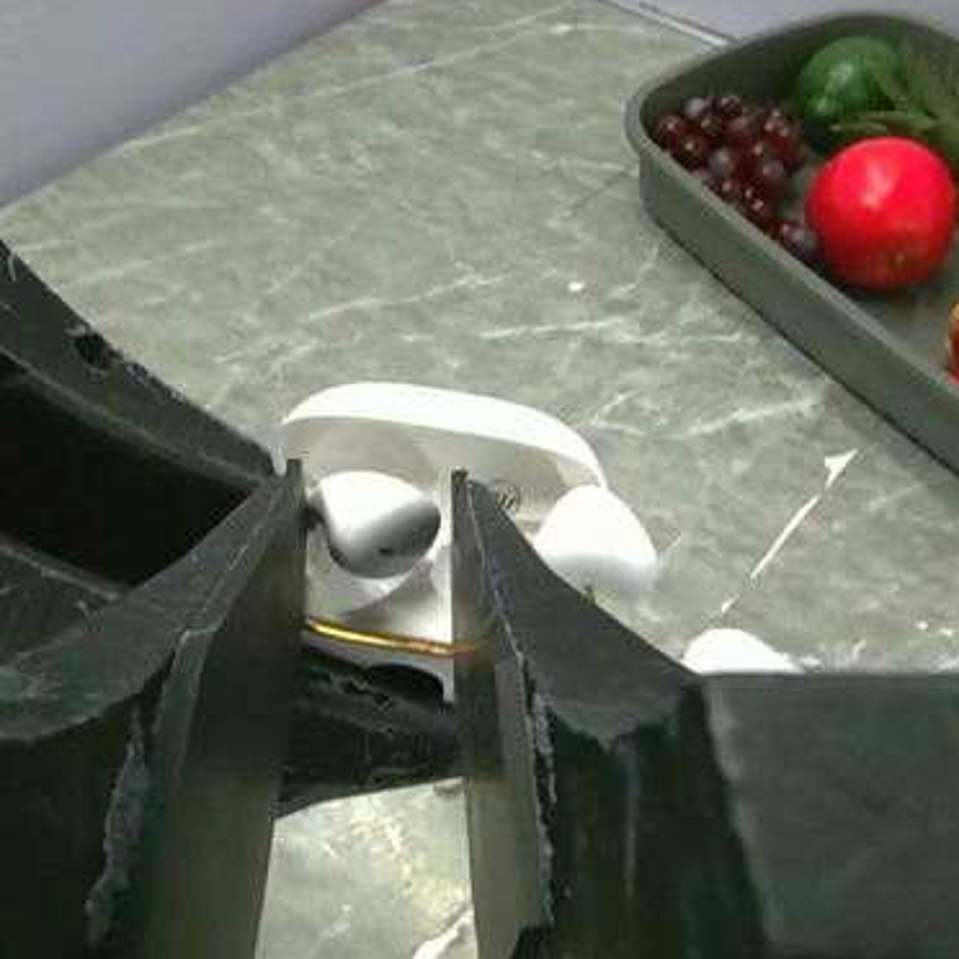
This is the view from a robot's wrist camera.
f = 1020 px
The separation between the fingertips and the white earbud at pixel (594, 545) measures 3.3cm.
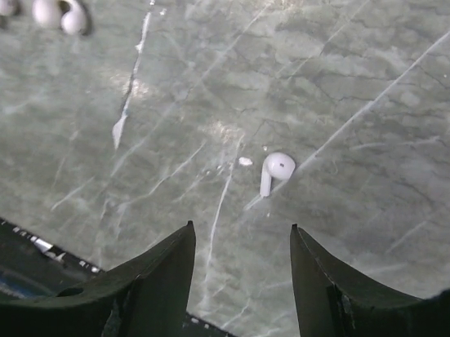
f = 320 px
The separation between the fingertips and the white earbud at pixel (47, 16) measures 16.9cm.
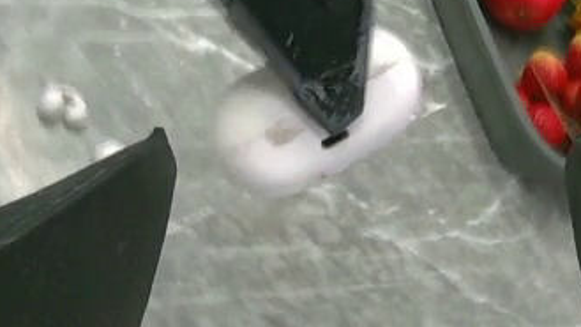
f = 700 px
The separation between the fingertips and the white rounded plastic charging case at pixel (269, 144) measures 5.9cm.
